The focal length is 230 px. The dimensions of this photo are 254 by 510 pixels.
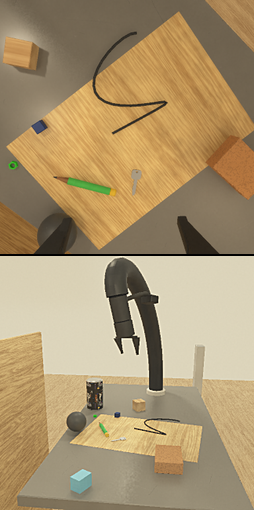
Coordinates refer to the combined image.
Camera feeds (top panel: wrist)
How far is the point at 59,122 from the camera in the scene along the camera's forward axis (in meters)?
0.404

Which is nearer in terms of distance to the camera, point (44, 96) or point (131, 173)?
point (44, 96)

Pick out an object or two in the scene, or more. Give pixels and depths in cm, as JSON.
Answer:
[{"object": "key", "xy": [135, 178], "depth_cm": 42.9}, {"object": "ball", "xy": [52, 226], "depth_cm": 37.1}, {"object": "nut", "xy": [10, 165], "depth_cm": 40.3}, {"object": "box", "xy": [239, 167], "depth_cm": 41.7}, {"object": "marker", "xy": [87, 186], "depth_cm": 41.2}, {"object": "block", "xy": [39, 126], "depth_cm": 38.5}]

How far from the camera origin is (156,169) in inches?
17.09

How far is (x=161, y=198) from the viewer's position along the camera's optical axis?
443 millimetres

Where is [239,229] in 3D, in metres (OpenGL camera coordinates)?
(0.228, -0.206, -0.469)

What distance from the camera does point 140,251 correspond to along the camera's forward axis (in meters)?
0.453

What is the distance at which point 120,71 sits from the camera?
1.324 feet

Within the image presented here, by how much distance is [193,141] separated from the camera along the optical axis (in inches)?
17.10

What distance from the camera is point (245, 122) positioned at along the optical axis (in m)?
0.440

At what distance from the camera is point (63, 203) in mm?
425

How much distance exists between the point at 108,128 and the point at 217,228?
297 millimetres

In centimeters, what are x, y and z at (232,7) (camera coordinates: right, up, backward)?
(57.9, 65.6, -127.6)

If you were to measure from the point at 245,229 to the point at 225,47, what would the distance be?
360mm

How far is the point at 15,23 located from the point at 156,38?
0.776 ft

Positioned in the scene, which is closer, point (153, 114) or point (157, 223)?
point (153, 114)

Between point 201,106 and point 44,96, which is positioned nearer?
point 44,96

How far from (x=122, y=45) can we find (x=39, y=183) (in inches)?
11.30
